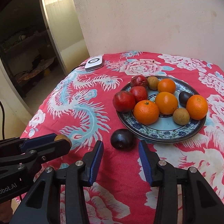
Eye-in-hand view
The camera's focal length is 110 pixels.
Prompt: How wide is the dark plum at x=122, y=139, so I know how far to open the claw? Report lengths in cm.
Response: 2.9

Prompt: How far off is the blue-patterned plate at x=164, y=134 from the dark plum at x=122, y=139? Report lengths in cm.
Response: 5.4

